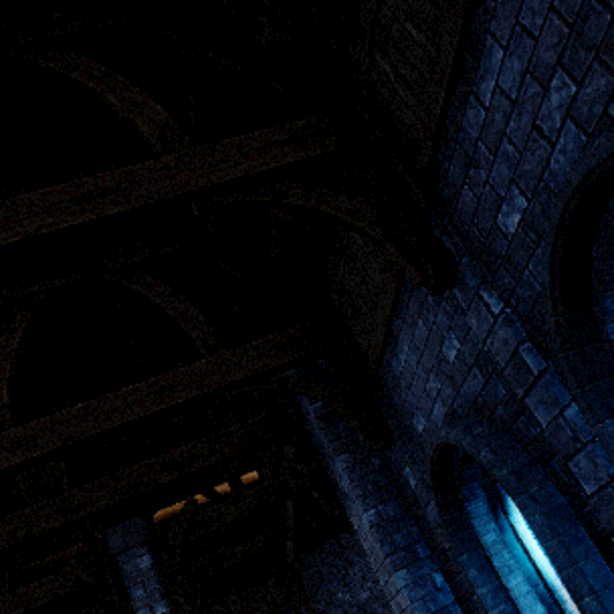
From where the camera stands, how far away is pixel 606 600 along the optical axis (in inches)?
150

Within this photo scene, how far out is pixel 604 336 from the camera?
3231 mm

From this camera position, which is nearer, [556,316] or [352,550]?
[556,316]

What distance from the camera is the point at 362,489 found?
25.2ft

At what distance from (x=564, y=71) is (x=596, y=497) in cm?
239

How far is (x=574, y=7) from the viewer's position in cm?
289

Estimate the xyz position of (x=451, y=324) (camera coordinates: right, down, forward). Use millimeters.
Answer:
(1129, 151, 4939)

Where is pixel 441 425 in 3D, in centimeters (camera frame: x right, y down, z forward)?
(124, 109, 575)

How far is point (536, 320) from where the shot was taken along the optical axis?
3863 mm

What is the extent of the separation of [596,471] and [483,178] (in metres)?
1.87

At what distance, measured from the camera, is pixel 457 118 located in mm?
4010

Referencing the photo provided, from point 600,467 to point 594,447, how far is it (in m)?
0.12

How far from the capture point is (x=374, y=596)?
17.5 metres

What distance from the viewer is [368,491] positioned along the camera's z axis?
766 cm

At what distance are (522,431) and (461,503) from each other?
1.60 meters

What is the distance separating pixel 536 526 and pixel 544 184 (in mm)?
2223

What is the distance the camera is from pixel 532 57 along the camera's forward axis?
3.24 m

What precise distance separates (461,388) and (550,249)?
224cm

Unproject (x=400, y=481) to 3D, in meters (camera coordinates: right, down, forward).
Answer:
(1.13, 2.09, 7.43)
